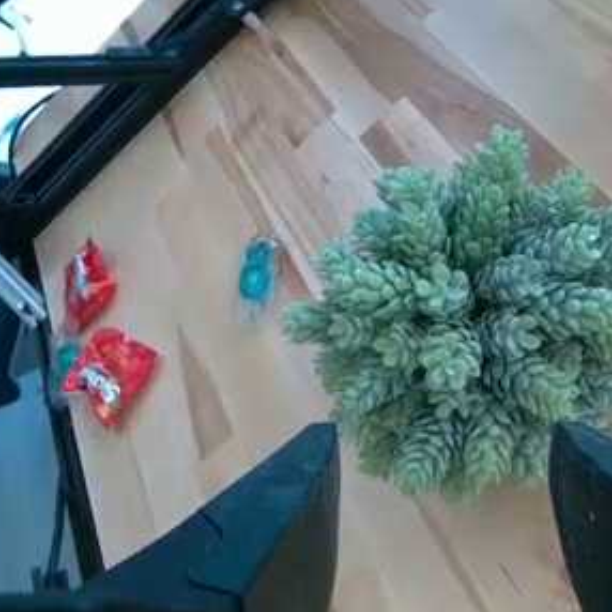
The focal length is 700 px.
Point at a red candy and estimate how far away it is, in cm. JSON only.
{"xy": [112, 371], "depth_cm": 53.5}
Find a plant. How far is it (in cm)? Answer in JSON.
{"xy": [484, 343], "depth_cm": 25.1}
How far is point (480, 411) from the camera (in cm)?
25.7
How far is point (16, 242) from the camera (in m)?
0.67
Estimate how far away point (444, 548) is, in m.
0.36
